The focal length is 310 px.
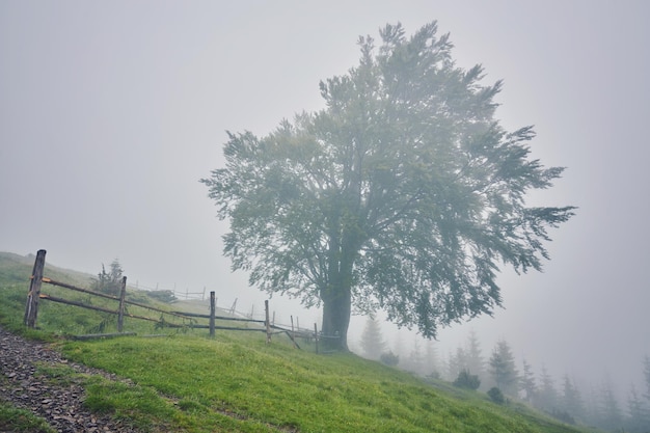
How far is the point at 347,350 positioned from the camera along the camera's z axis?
29.5 m

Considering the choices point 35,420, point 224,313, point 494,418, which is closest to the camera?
point 35,420

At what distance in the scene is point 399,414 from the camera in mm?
12266

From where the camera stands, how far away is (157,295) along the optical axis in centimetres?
4212

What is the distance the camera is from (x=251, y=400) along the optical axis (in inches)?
384

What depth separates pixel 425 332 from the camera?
27.7m

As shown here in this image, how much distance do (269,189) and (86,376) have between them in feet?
72.9

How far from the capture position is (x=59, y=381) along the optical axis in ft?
28.3

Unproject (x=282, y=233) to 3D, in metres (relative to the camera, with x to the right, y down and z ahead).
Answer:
(-3.97, 1.57, 29.55)

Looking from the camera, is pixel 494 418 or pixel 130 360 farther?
pixel 494 418

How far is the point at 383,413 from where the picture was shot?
1198cm

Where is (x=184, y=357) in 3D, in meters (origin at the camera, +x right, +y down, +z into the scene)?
(-5.54, 5.56, 12.34)

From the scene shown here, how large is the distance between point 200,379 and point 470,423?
11895 mm

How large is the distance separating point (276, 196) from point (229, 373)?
67.0ft

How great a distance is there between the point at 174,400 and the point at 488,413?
16019 mm

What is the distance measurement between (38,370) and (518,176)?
31491mm

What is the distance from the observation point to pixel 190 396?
9.12m

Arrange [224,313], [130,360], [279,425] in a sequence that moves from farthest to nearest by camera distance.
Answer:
[224,313], [130,360], [279,425]

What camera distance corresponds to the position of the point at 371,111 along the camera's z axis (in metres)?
28.9

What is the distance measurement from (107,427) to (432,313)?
26.2 meters

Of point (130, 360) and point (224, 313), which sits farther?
point (224, 313)

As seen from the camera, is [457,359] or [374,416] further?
[457,359]

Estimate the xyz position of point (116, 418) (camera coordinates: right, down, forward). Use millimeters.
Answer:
(-4803, 4671, 7227)
